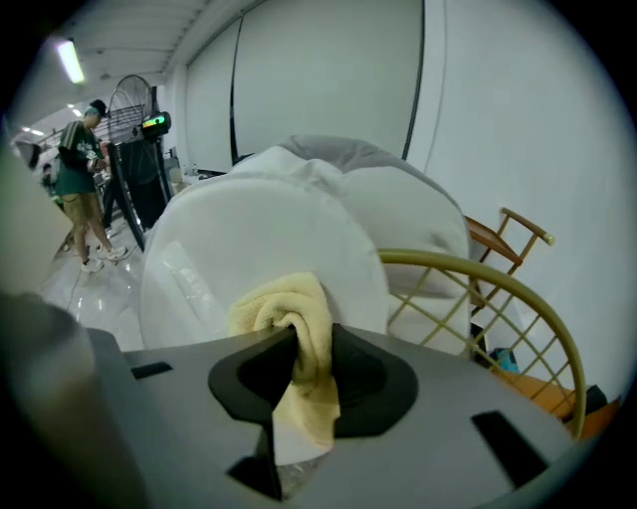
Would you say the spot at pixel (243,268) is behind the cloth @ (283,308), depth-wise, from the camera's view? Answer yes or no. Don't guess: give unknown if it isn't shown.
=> Yes
